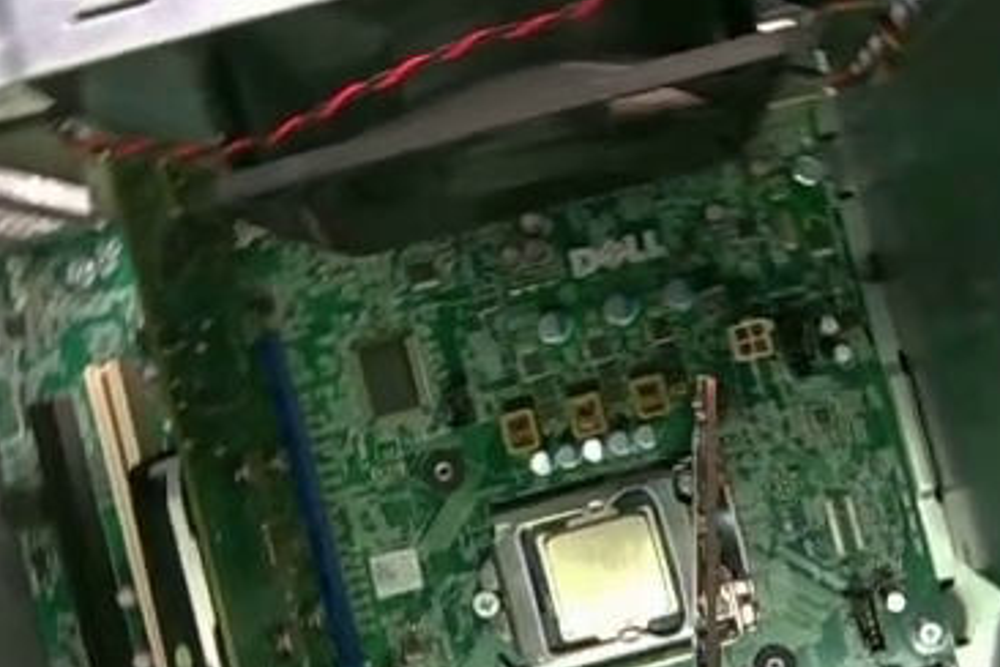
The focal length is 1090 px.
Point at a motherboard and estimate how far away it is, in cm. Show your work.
Location: (353, 509)
Edges: (32, 582), (894, 381)
Apparent size = √((894 − 32)² + (582 − 381)²) = 885 px
Physical size ≈ 24.5 cm
Distance from the camera = focal length × physical size / apparent size = 1090 × 24.5 / 885 = 30.2 cm
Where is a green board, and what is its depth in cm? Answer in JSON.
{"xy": [607, 299], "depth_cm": 29.4}
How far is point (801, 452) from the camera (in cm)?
30.1
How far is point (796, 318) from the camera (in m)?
0.30
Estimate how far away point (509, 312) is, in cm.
30.1
